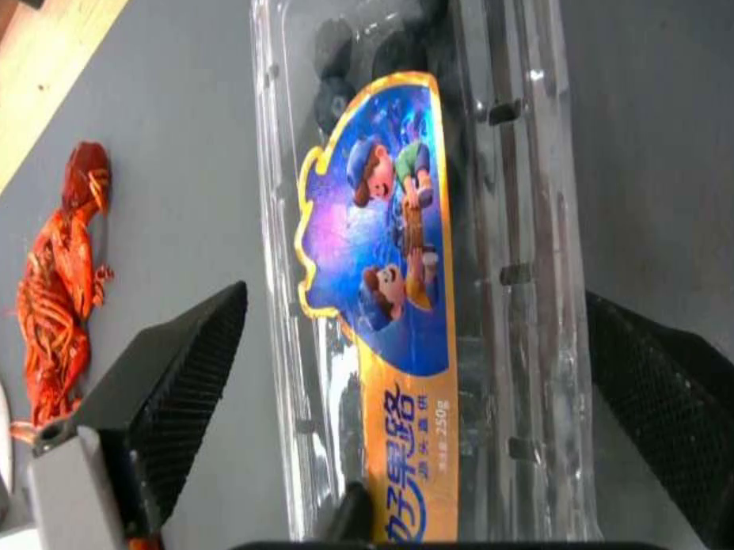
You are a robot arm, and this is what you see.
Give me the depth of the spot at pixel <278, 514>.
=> Estimated at 0.183 m.
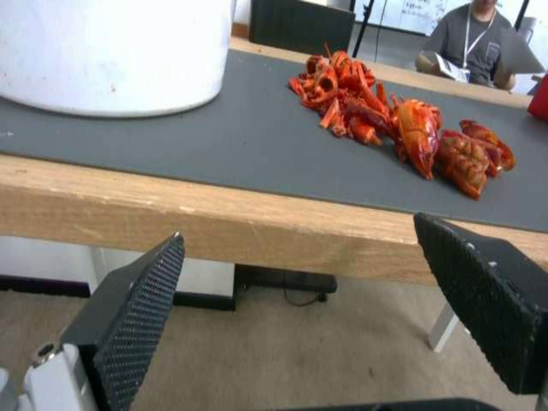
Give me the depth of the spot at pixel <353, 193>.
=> Estimated at 0.158 m.
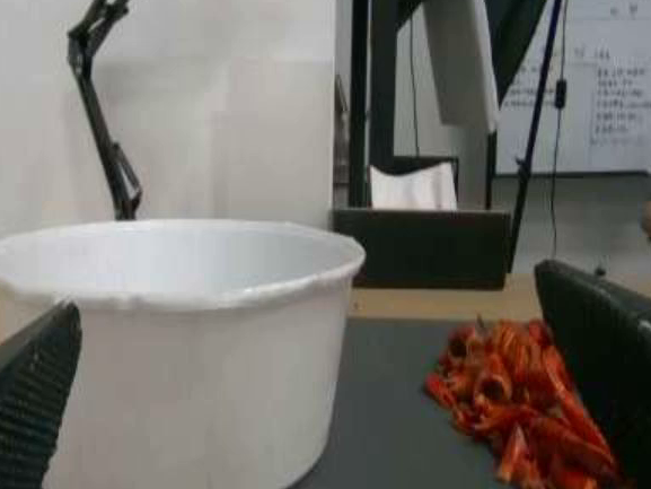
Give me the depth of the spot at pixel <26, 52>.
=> Estimated at 0.804 m.
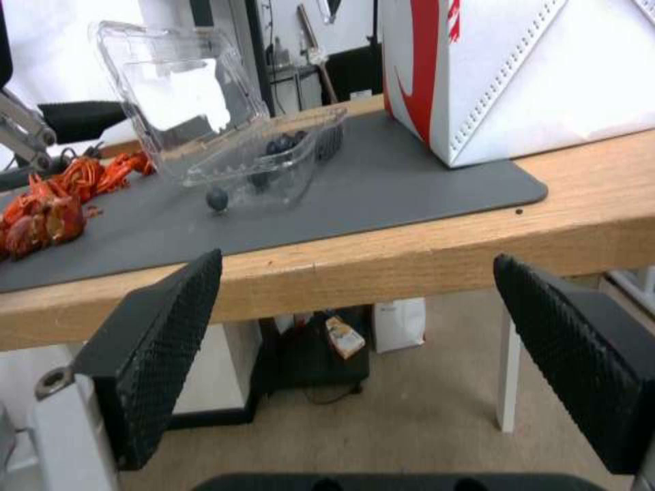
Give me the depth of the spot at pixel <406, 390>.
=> Estimated at 1.062 m.
